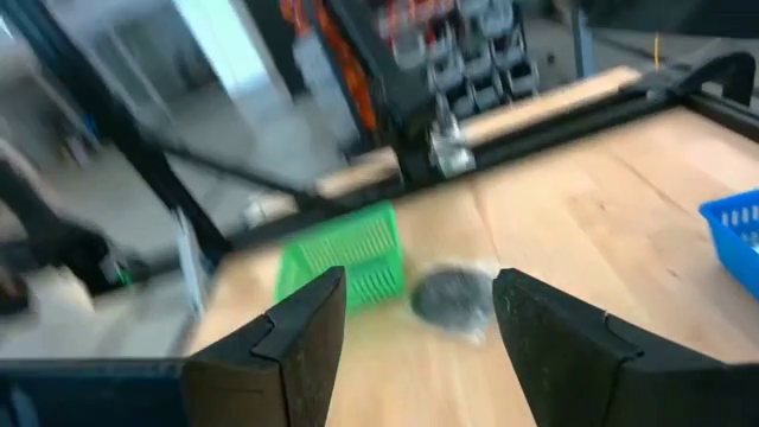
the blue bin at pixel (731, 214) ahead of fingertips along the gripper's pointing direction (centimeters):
19
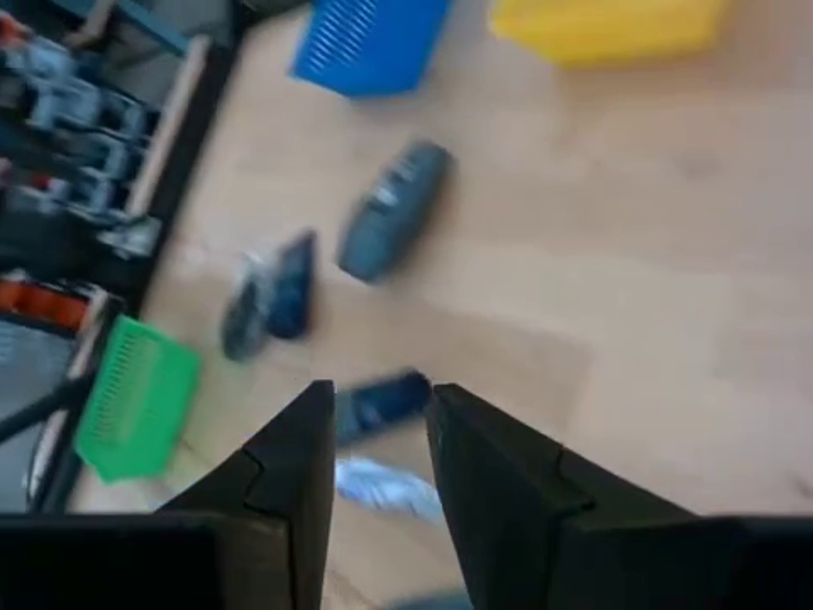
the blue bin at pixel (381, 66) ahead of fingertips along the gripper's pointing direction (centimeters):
37
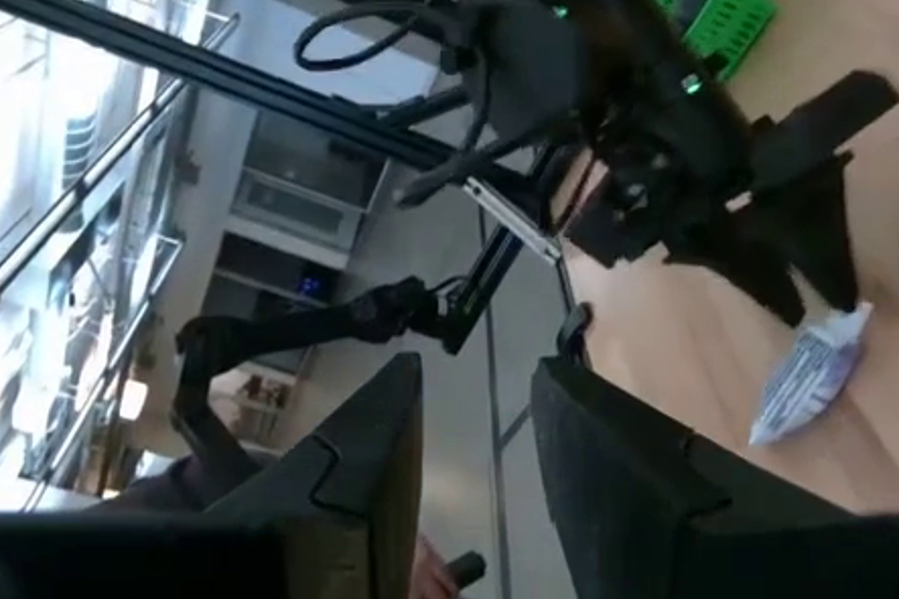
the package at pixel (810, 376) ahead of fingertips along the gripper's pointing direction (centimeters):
20
